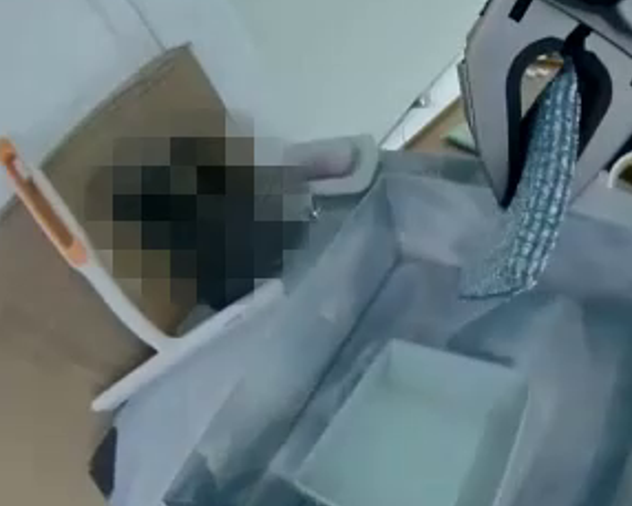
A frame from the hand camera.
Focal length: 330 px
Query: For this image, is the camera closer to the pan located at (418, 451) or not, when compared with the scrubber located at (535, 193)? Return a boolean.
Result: false
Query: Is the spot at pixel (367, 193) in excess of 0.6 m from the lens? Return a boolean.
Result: false
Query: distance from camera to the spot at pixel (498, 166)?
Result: 0.175 m.
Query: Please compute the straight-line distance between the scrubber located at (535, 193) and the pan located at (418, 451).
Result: Looks like 0.240 m.
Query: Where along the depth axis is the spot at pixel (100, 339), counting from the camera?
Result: About 0.301 m from the camera.
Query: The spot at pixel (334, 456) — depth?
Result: Somewhere near 0.267 m.
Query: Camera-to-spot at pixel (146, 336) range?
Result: Somewhere near 0.276 m.
